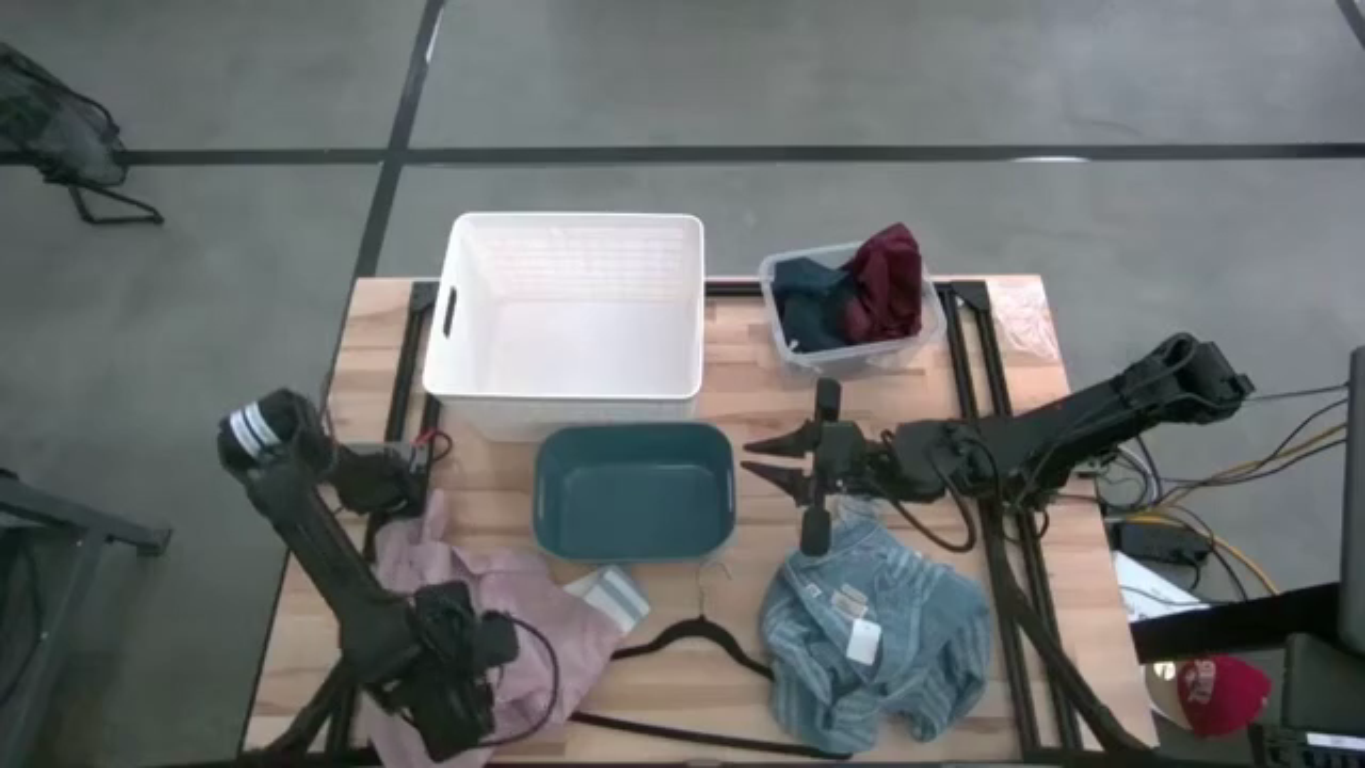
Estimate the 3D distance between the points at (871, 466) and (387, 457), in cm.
64.9
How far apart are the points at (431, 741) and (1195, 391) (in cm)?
83.9
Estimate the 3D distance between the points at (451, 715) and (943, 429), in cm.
55.4
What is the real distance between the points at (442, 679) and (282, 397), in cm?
32.4
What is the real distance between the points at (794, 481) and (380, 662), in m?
0.440
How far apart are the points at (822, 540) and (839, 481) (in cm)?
6.9
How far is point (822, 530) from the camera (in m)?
0.691
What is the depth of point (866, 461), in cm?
71.4
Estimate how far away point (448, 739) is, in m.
0.653
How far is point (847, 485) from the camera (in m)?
0.661
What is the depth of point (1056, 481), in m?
0.884
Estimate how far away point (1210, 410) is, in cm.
67.5
